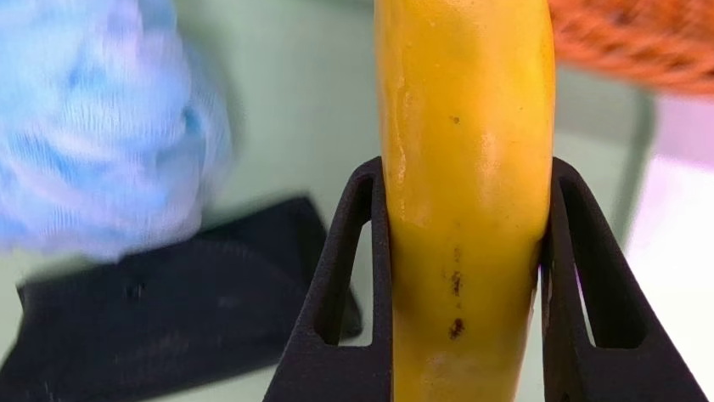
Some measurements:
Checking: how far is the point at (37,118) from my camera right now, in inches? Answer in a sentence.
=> The depth of the point at (37,118) is 7.9 inches.
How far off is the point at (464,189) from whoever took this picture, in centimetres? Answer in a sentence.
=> The depth of the point at (464,189) is 9.4 centimetres.
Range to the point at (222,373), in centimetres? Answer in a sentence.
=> The point at (222,373) has a depth from the camera of 24.7 centimetres.
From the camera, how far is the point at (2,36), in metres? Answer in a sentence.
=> Along the camera's viewing axis, the point at (2,36) is 0.199 metres out.
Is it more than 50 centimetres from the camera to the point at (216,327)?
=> no
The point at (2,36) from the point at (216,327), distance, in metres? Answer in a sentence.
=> Between the point at (2,36) and the point at (216,327), the distance is 0.133 metres.
